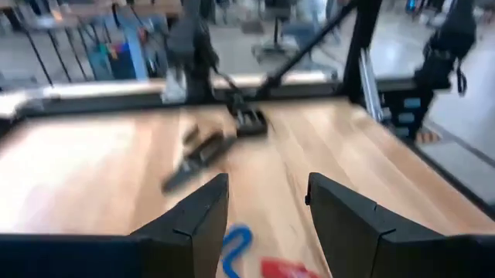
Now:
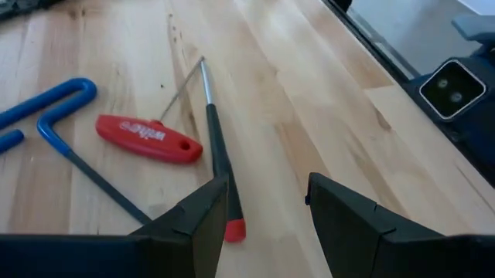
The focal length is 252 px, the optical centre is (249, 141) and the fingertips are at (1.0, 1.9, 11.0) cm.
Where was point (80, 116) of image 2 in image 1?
[245, 254]
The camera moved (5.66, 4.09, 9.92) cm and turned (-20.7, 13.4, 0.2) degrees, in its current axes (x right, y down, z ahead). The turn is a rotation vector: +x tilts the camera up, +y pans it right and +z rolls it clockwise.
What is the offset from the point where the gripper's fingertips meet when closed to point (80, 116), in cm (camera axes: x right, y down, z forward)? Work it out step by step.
Same point in image 1: (245, 254)
Lens distortion: small
With the camera's turn undone = (245, 254) rotated by (20.7, -13.4, -0.2) degrees = (187, 158)
Shift in x = 187 - 80 = 107 px
Pixels from centre = 187 - 249 = -62 px
Depth = (focal length * move right - pixels from centre * move ahead) / shift = (252 * 5.66 - (-62) * 9.92) / 107 = (1426.32 - (-615.04)) / 107 = 2041.36 / 107 = 19.1 cm
Right of the camera = (x - centre x) * depth / focal length = (80 - 249) * 19.1 / 252 = -12.8 cm
Down from the camera = (y - centre y) * depth / focal length = (116 - 141) * 19.1 / 252 = -1.9 cm
From the fingertips = (right, down, depth) - fingertips = (-12.8, -1.9, 19.1) - (1.0, 1.9, 11.0) = (-13.8, -3.8, 8.1) cm
If I closed now, would that point be between the fingertips? no
